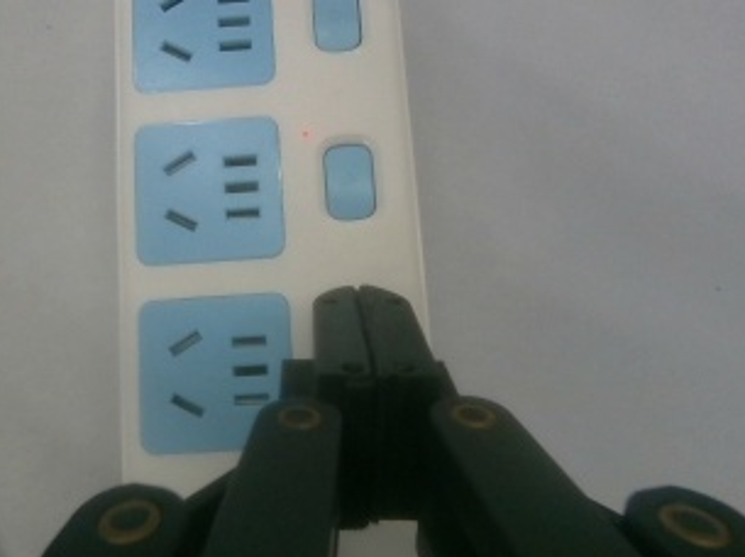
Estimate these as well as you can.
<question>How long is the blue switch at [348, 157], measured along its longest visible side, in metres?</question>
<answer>0.017 m, roughly.</answer>
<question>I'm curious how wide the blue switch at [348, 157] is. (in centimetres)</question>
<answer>Maybe 1.1 cm.</answer>
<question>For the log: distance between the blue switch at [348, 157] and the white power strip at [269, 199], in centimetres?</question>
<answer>They're about 2.1 cm apart.</answer>
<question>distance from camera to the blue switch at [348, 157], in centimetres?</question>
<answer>Roughly 12.3 cm from the viewpoint.</answer>
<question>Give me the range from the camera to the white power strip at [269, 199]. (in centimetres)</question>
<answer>It's 12.2 cm away.</answer>
